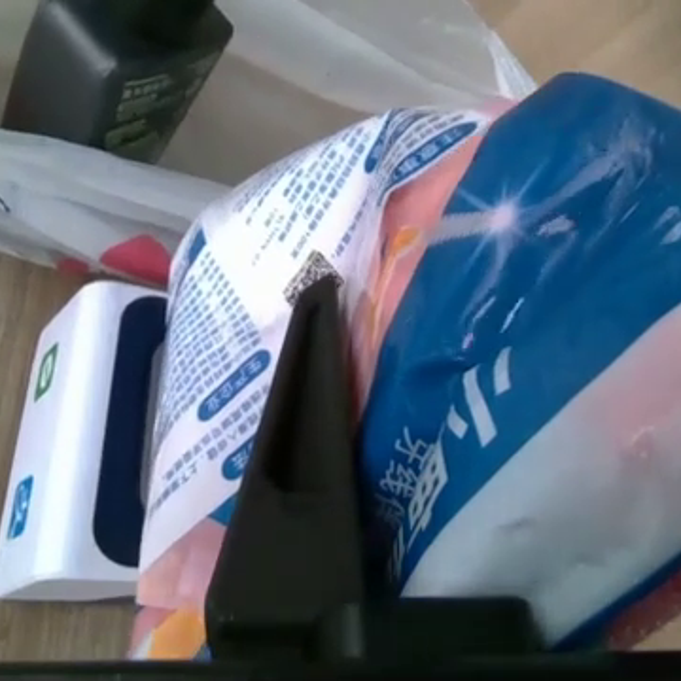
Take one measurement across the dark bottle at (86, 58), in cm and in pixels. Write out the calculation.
Real size ~ 5.9 cm
Edges: (23, 42), (201, 88)
Apparent size = sqrt((201 - 23)**2 + (88 - 42)**2) = 184 px
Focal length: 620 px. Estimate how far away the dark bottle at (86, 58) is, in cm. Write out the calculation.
Distance from the camera = focal length * real size / apparent size = 620 * 5.9 / 184 = 19.9 cm
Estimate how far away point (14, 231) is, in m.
0.227
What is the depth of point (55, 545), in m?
0.163
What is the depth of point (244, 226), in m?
0.156
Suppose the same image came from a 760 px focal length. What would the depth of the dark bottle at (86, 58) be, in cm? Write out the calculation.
Distance from the camera = focal length * real size / apparent size = 760 * 5.9 / 184 = 24.4 cm
